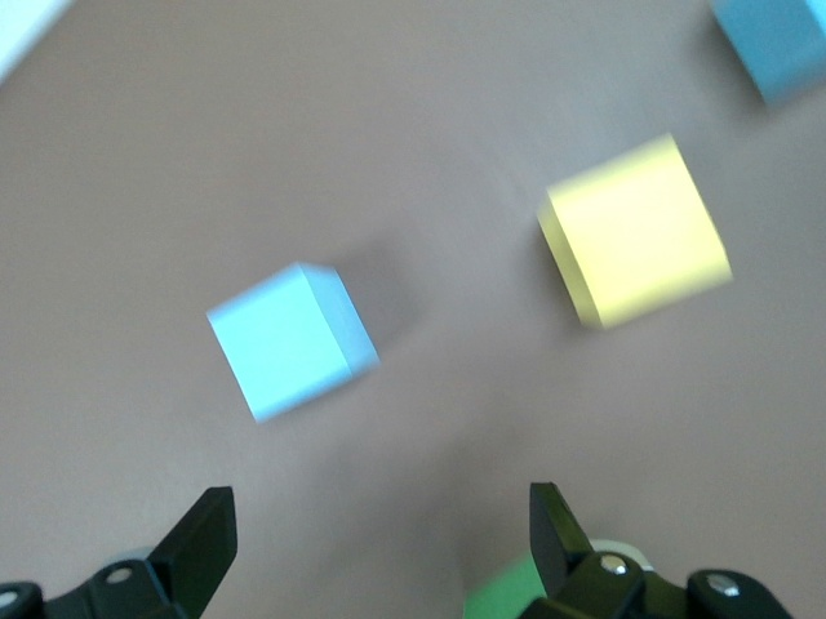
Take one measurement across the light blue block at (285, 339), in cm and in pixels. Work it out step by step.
Real size ~ 7.7 cm
Edge pixels: (231, 366), (352, 307)
Size in pixels = sqrt((352 - 231)**2 + (366 - 307)**2) = 135 px
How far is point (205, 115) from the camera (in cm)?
32.7
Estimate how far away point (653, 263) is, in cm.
23.1
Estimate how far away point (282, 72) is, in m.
0.317
